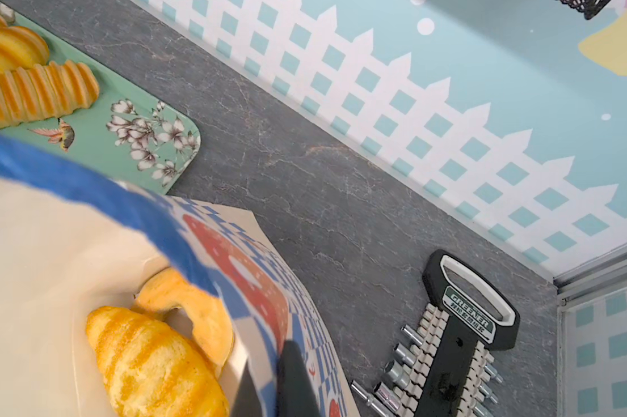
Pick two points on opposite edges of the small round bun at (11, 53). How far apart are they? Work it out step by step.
Actual size: about 5.3 cm
Edges: (7, 26), (15, 70)
Size in pixels = sqrt((15 - 7)^2 + (70 - 26)^2) = 45 px
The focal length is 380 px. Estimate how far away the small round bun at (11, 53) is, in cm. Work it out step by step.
Distance from the camera = focal length * actual size / size in pixels = 380 * 5.3 / 45 = 44.8 cm
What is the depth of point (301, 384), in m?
0.077
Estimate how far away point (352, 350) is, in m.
0.425
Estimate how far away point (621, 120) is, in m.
0.440
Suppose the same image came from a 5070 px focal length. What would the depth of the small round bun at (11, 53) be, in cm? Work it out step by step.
Distance from the camera = focal length * actual size / size in pixels = 5070 * 5.3 / 45 = 597.1 cm
